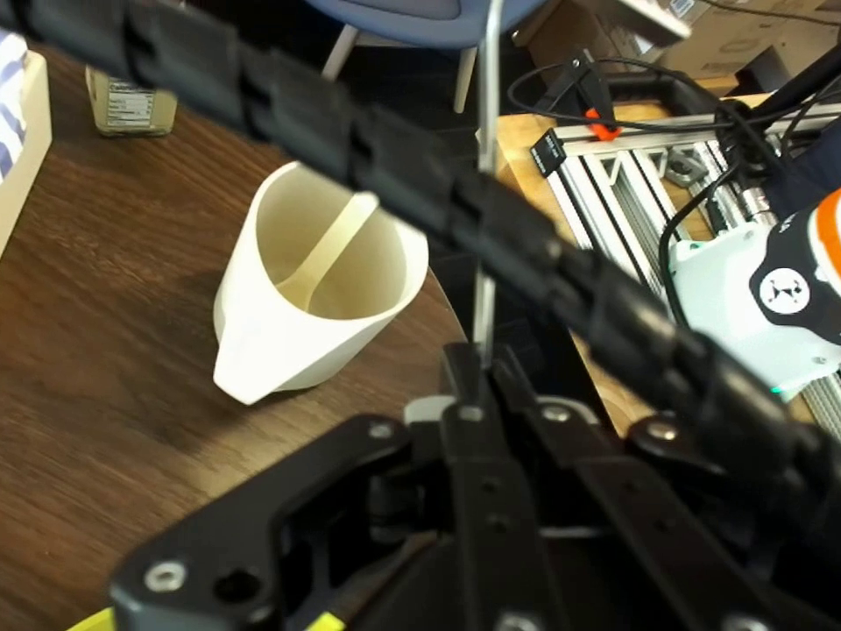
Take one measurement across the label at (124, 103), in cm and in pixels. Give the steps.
Real size ≈ 2.3 cm
Edge pixels: (108, 102), (152, 106)
Size in the image = sqrt((152 - 108)^2 + (106 - 102)^2) = 44 px
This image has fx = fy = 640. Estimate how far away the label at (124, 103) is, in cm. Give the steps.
Distance from the camera = focal length * real size / size in the image = 640 * 2.3 / 44 = 33.5 cm
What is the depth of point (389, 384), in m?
0.368
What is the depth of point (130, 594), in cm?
8.0
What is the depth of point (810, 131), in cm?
77.4
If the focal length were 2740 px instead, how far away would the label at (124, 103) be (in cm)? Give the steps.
Distance from the camera = focal length * real size / size in the image = 2740 * 2.3 / 44 = 143.2 cm
